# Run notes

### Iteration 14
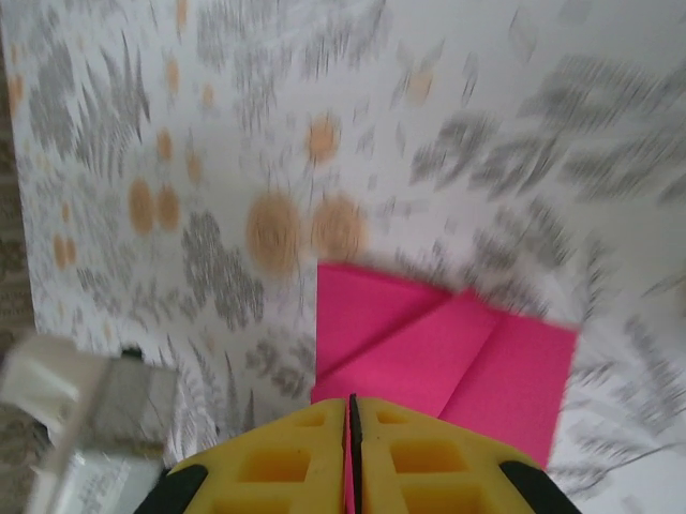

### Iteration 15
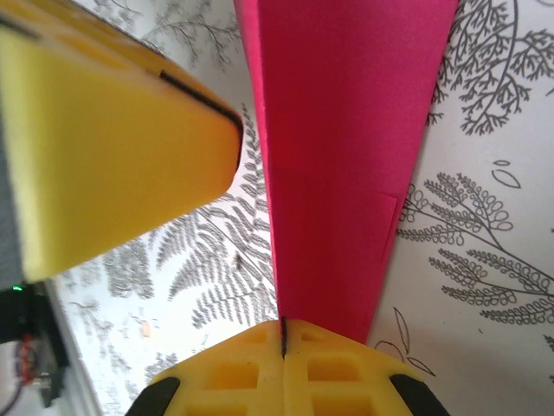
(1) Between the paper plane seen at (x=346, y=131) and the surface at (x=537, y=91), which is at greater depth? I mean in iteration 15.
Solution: The paper plane seen at (x=346, y=131)

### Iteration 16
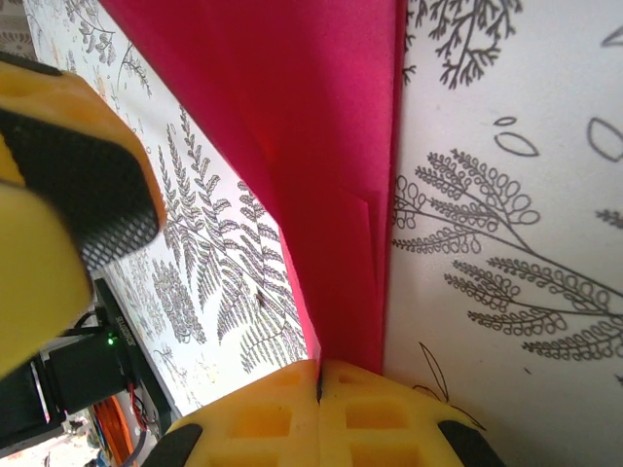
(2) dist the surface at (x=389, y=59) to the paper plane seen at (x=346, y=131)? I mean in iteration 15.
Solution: About 2.0 centimeters
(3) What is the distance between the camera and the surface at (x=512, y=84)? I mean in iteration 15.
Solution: About 7.1 centimeters

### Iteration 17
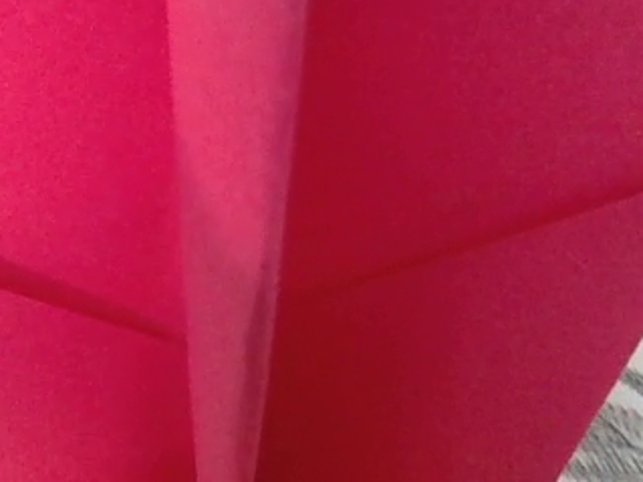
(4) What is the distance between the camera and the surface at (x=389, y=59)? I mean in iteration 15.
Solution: About 8.3 centimeters
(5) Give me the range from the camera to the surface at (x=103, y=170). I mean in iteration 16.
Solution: About 5.4 centimeters
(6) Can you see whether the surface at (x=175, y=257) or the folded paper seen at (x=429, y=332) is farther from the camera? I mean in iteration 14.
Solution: The surface at (x=175, y=257)
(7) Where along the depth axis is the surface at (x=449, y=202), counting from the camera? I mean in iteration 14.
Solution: About 13.9 centimeters
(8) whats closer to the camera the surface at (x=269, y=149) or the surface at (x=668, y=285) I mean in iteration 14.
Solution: The surface at (x=668, y=285)
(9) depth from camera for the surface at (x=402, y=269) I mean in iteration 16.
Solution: About 7.4 centimeters
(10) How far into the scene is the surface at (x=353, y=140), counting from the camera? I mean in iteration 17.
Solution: About 7.7 centimeters
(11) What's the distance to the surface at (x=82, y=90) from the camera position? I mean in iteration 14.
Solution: About 34.6 centimeters
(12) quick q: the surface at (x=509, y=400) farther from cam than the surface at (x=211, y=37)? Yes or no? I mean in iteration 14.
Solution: No
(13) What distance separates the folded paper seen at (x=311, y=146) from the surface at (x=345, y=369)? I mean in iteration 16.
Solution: About 4.8 centimeters
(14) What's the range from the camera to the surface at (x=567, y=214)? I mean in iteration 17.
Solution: About 8.2 centimeters
